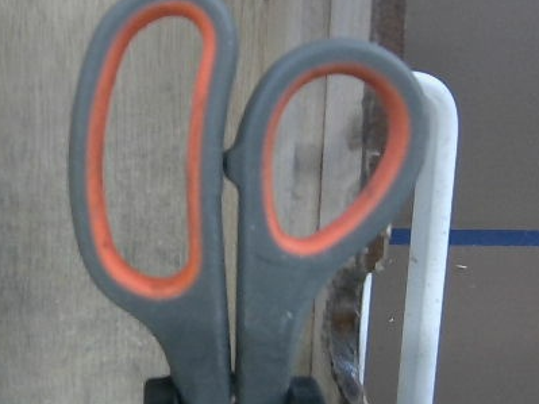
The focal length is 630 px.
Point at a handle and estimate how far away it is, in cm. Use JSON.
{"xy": [183, 304], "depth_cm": 13.9}
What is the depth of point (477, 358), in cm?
38.3
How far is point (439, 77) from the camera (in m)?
0.36
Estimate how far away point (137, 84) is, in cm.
22.7
